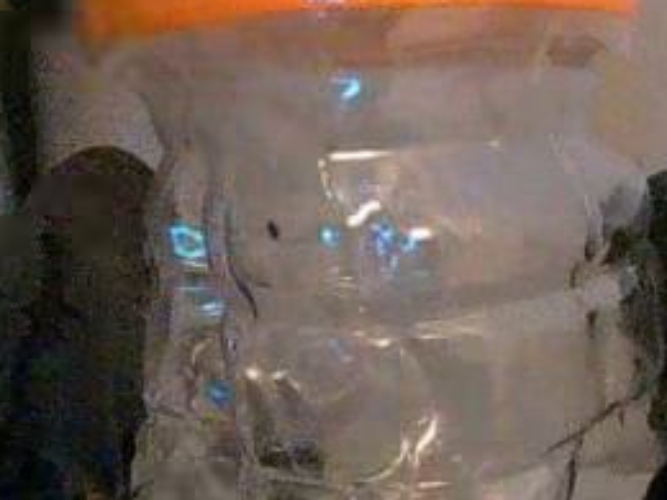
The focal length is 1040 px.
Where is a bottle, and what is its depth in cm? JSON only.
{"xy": [396, 455], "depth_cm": 7.7}
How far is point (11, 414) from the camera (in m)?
0.07
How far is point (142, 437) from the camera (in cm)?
8.2
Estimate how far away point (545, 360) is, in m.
0.08
